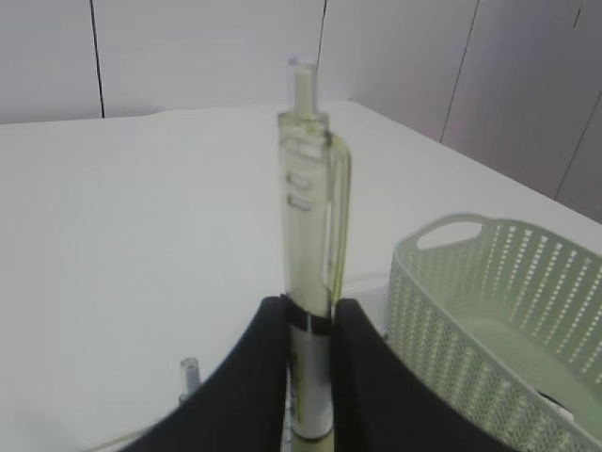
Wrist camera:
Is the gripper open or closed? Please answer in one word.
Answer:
Closed
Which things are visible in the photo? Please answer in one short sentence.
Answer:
The photo shows a pale upright pen, black gripper fingers, a pale green perforated basket, and a few slender items on a white surface.
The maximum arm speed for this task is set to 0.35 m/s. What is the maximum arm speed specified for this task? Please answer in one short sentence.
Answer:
The maximum arm speed is 0.35 m/s.
Estimate the real-world distance between the spot at (522, 55) and the point at (309, 272).
Answer:
124.8 cm
i need the depth for the spot at (522, 55)
Answer:
115.4 cm
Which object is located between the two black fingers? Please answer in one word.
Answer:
Pen
What distance is the point at (309, 272) from the camera at?
Answer:
10.3 cm
